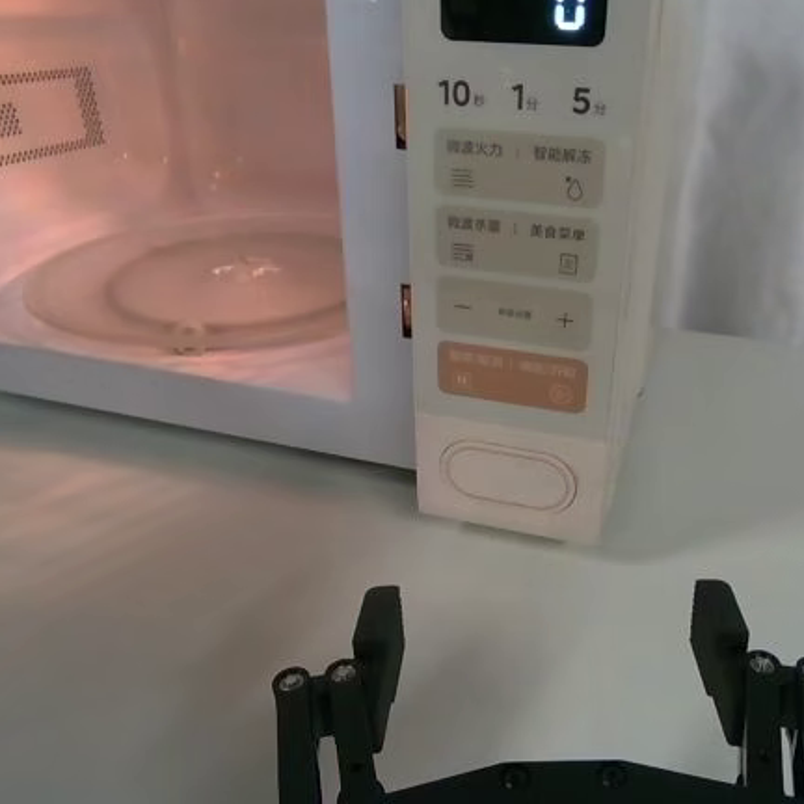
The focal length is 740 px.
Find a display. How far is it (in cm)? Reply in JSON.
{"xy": [523, 0], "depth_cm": 22.4}
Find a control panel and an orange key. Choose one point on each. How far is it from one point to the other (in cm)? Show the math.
Control panel: pixel (510, 477), depth ≈ 30.3 cm
Orange key: pixel (507, 378), depth ≈ 28.3 cm
Offset across the image ≈ 4.1 cm
Depth offset = 30.3 - 28.3 = 2.0 cm
Distance = √(offset across the image² + depth offset²) = √(4.1² + 2.0²) = 4.6 cm
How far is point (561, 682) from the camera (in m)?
0.264
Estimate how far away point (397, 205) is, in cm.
26.5
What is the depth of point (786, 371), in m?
0.487
